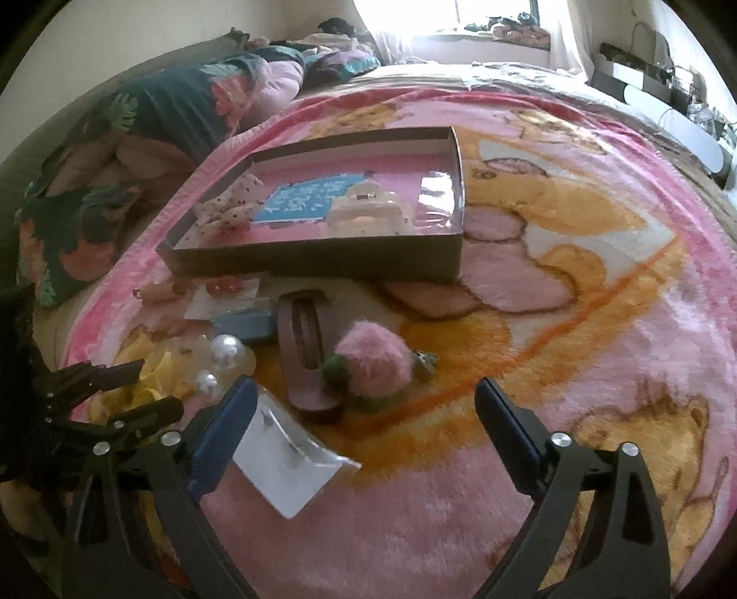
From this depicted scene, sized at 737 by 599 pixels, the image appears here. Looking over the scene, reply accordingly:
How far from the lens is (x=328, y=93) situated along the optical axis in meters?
0.835

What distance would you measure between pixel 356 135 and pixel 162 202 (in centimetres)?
50.1

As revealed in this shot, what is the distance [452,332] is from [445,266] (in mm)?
44

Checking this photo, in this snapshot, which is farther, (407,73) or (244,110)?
(407,73)

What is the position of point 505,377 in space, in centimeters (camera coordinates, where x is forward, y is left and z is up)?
(13.8, -7.7, -4.1)

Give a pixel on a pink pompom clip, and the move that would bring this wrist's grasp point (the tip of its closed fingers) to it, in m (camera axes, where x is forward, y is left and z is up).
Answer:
(373,364), offset (-0.004, -0.003, 0.009)

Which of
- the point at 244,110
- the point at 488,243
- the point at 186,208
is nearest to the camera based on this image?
the point at 488,243

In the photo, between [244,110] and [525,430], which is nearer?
[525,430]

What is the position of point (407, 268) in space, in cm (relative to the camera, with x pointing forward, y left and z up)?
(18.7, -2.8, 2.3)

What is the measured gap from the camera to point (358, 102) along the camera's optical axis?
549 millimetres

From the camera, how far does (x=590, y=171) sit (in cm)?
25.5

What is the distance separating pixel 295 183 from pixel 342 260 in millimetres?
203

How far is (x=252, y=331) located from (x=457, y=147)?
24.6cm

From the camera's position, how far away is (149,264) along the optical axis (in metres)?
0.307

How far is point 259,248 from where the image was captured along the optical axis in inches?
7.72

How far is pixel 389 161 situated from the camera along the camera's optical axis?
31.8 centimetres

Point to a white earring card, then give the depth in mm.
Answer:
(290, 461), 115 mm

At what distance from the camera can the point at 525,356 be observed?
5.66 inches

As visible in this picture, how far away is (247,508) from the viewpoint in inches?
4.41
